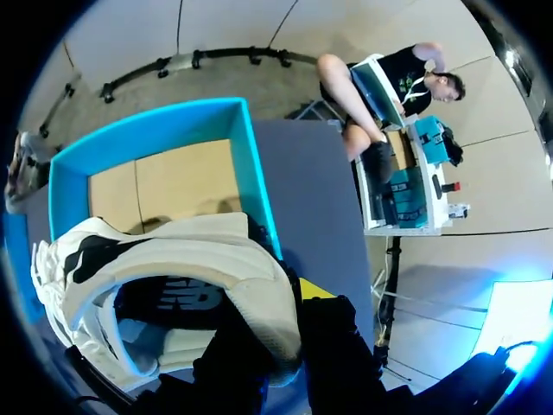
Q: Is point (383, 350) or point (193, 210) the nearer one? Answer in JSON.
A: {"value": "point (193, 210)"}
Q: Quick check: how far is point (404, 262) from point (193, 210) (metres)? Answer in JSON.
A: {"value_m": 1.914}
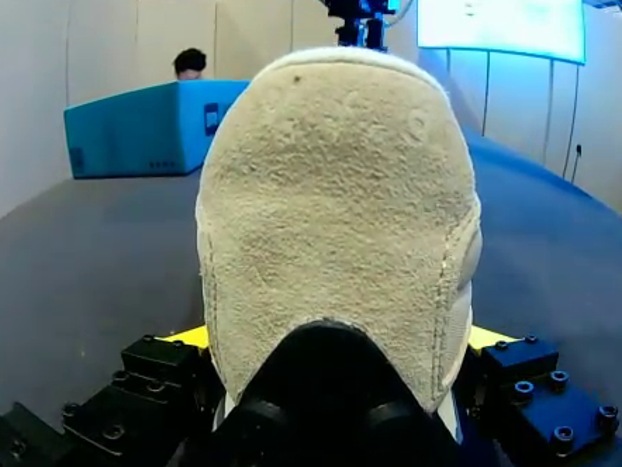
Q: Is point (410, 127) or point (321, 10) the nearer one? Answer in JSON.
A: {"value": "point (410, 127)"}
Q: Quick check: how far is point (410, 127) from point (90, 239) (metres)? Answer in JSON.
A: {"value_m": 0.301}
